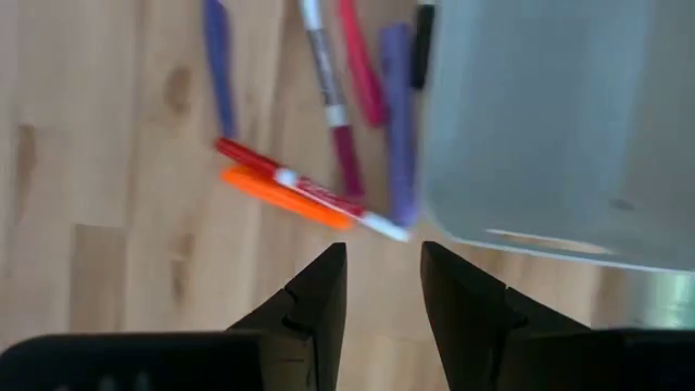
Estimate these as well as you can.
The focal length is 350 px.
the depth at the orange marker at (285,200), in cm?
Answer:
22.1
How far ahead of the fingertips is the red marker at (285,177), measured along the gripper's pointing direction, in cm?
Answer:
11.5
Side of the red marker at (285,177) with respect to the end effector: left or right?
Answer:
left
Side offset from my fingertips to the orange marker at (285,200), in cm? Count right as positive.
Answer:
-5.5
